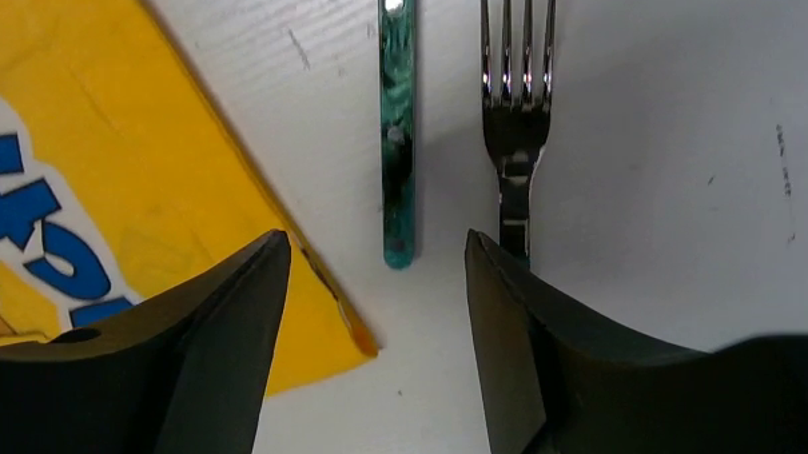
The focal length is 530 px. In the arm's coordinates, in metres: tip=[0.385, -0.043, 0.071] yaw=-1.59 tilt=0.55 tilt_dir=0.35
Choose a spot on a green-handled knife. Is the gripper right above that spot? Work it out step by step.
Green-handled knife: at (395, 124)
Where the gripper would land: (412, 178)
Offset right in the picture ~ -0.007 m
Offset up in the picture ~ 0.020 m
Picture right, in the arm's axes = (cos(yaw), sin(yaw)) = (cos(-1.59), sin(-1.59)) = (-0.019, -1.000)
Picture up, in the arm's axes = (-sin(yaw), cos(yaw)) = (1.000, -0.019)
Move = offset right * picture right + offset up * picture up = -0.007 * (-0.019, -1.000) + 0.020 * (1.000, -0.019) = (0.020, 0.007) m
Target = tip + move = (0.385, -0.043) + (0.020, 0.007) = (0.405, -0.036) m
Distance to move = sqrt(0.020**2 + 0.007**2) = 0.021 m
Lined up (within 0.02 m)? 0.021 >= 0.02, so no
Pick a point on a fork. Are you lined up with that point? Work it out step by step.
Fork: at (516, 132)
Where the gripper would land: (412, 178)
Offset right in the picture ~ 0.037 m
Offset up in the picture ~ 0.020 m
Picture right, in the arm's axes = (cos(yaw), sin(yaw)) = (cos(-1.59), sin(-1.59)) = (-0.019, -1.000)
Picture up, in the arm's axes = (-sin(yaw), cos(yaw)) = (1.000, -0.019)
Move = offset right * picture right + offset up * picture up = 0.037 * (-0.019, -1.000) + 0.020 * (1.000, -0.019) = (0.019, -0.037) m
Target = tip + move = (0.385, -0.043) + (0.019, -0.037) = (0.404, -0.080) m
Distance to move = sqrt(0.019**2 + (-0.037)**2) = 0.042 m
Lined up (within 0.02 m)? 0.042 >= 0.02, so no
